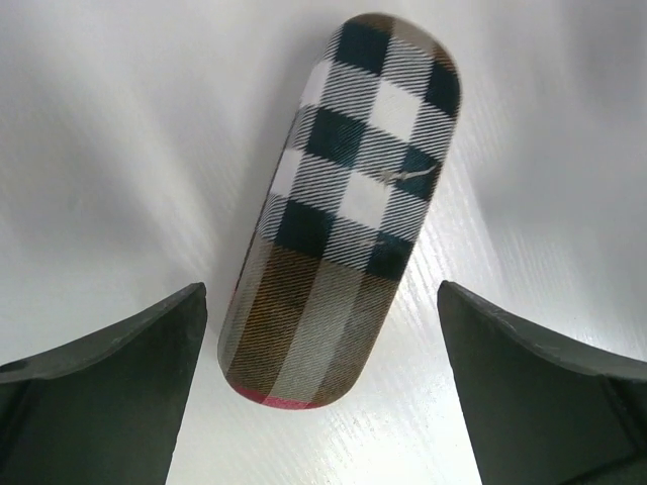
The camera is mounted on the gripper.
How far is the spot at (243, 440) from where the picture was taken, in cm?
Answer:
roughly 20.1 cm
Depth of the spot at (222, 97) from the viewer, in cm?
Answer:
roughly 17.1 cm
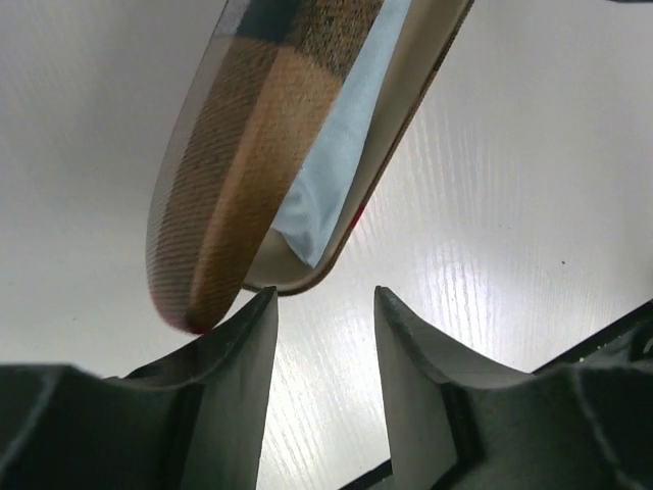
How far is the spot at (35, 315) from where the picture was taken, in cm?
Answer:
roughly 14.3 cm
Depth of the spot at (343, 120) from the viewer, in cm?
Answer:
roughly 14.9 cm
